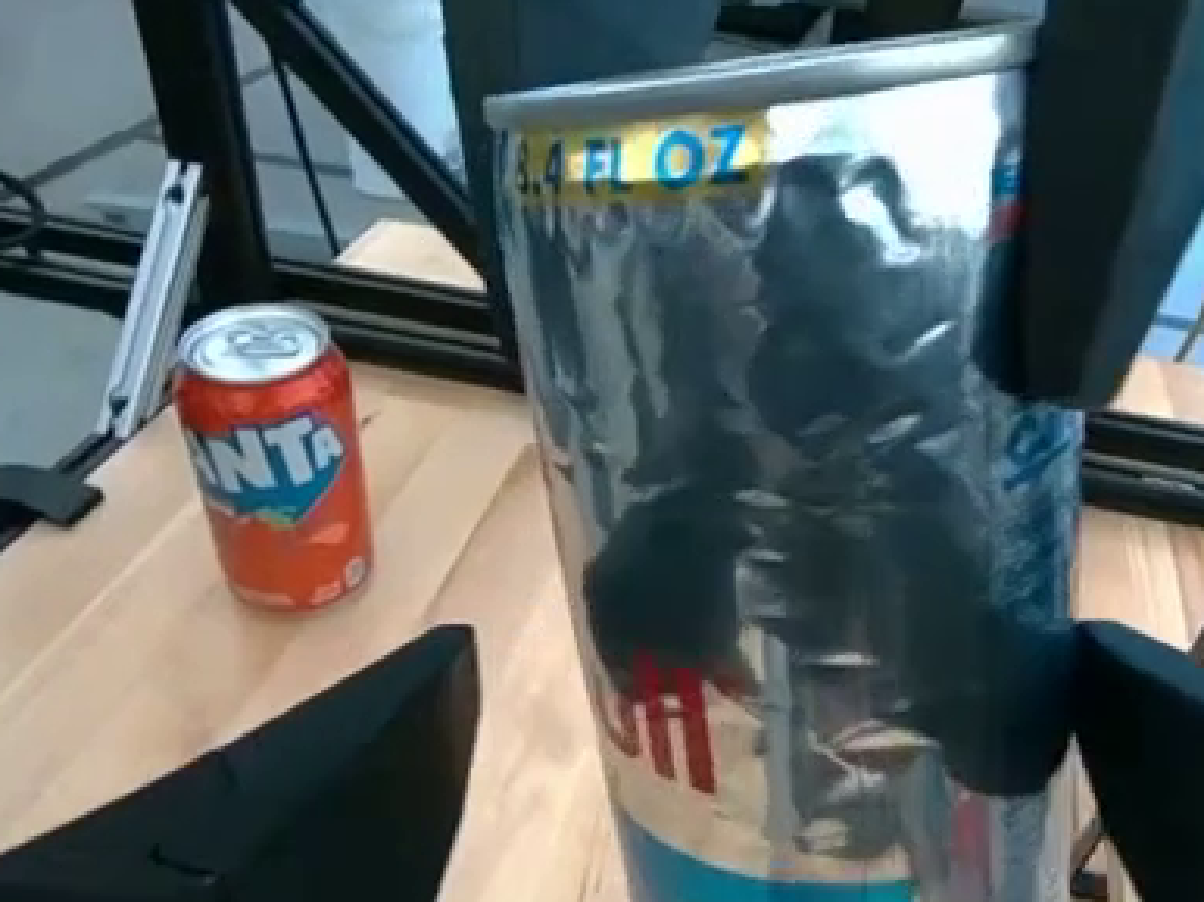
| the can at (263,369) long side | 12.8 centimetres |
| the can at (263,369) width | 6.2 centimetres |
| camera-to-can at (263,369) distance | 37.6 centimetres |
